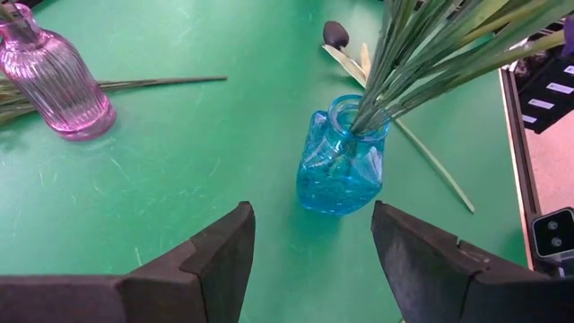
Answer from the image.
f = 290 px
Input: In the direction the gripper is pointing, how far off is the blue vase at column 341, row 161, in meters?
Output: 0.108 meters
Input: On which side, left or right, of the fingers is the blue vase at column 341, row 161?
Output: right
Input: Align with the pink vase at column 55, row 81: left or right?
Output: left
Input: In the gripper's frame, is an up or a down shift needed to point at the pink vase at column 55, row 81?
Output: up
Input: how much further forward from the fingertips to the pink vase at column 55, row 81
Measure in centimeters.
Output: 17.4 centimeters
